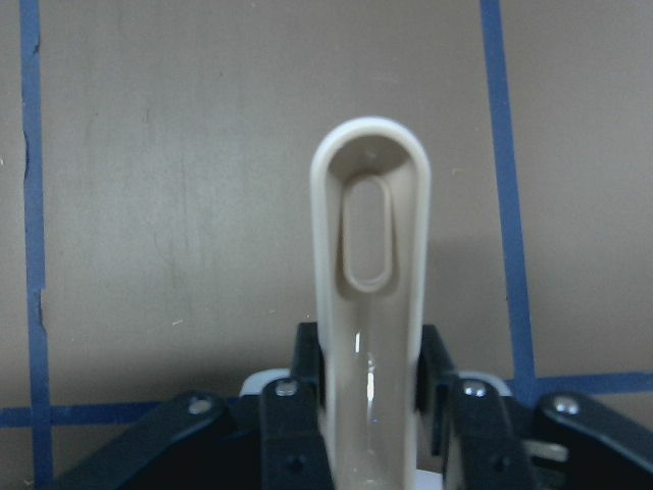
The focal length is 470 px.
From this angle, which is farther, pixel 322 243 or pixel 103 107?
pixel 103 107

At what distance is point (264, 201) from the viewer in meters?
0.243

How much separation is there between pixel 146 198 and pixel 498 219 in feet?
0.599

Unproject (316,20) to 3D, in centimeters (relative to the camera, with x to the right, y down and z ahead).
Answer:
(-0.8, -12.1, 25.5)

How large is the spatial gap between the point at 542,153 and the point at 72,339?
0.257 meters

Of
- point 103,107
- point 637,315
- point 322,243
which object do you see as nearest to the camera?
point 322,243

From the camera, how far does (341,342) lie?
0.528 ft

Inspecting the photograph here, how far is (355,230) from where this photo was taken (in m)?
0.246

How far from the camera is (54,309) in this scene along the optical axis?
24.4 cm

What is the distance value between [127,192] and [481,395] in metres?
0.210

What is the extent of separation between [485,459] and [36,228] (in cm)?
25.5

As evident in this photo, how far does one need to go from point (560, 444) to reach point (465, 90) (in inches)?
7.42

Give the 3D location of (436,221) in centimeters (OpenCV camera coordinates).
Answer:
(5.4, -1.2, 24.3)

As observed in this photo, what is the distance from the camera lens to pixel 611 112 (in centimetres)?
23.9

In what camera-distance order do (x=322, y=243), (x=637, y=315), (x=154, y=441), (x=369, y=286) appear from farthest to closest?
(x=637, y=315)
(x=369, y=286)
(x=322, y=243)
(x=154, y=441)

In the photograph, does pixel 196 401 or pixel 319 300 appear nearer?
pixel 196 401

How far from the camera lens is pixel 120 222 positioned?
9.73 inches

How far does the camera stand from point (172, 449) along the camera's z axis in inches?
3.66

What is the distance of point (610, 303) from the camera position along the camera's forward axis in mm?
233

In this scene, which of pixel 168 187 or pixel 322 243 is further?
pixel 168 187

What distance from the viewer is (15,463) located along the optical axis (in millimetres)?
240

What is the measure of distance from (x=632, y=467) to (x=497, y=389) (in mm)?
29

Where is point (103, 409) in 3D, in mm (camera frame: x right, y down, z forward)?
(-117, 85, 242)
